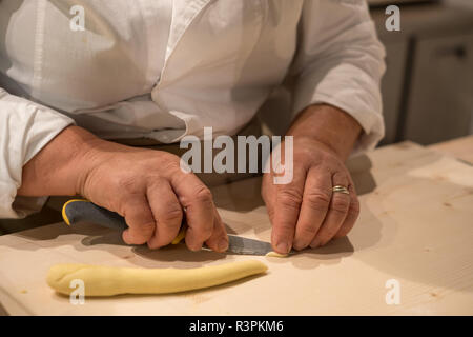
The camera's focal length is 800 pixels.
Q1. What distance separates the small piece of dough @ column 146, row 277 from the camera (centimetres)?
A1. About 83.1 cm

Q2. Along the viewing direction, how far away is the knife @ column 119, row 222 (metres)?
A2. About 0.906 m

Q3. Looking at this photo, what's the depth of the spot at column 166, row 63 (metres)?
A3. About 0.933 m

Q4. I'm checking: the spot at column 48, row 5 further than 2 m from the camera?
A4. No

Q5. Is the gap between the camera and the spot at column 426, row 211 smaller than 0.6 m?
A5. No

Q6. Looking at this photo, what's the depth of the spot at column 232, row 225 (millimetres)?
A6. About 975 mm

